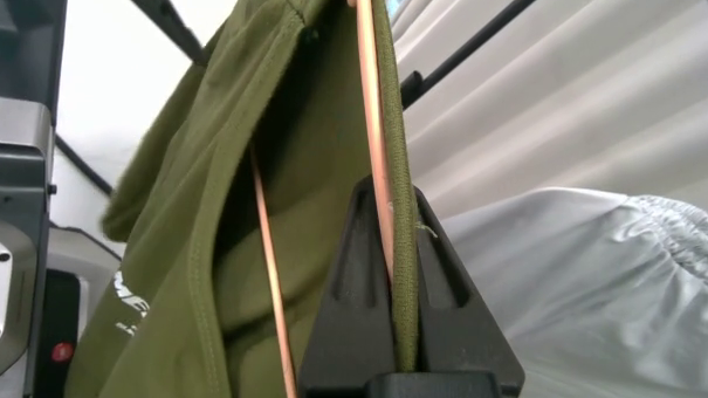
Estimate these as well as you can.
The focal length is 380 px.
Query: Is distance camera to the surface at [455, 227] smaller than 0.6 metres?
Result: Yes
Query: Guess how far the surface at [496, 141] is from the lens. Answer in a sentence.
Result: From the viewpoint of this photo, the surface at [496, 141] is 1.260 metres away.
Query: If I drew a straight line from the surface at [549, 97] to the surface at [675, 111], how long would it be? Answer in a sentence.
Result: The distance separating the surface at [549, 97] and the surface at [675, 111] is roughly 0.327 metres.
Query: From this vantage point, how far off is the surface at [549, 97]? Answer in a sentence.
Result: The surface at [549, 97] has a depth from the camera of 1.129 metres.
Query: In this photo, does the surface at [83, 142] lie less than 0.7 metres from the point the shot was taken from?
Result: No
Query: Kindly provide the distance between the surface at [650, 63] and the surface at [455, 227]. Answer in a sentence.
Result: Between the surface at [650, 63] and the surface at [455, 227], the distance is 0.810 metres.
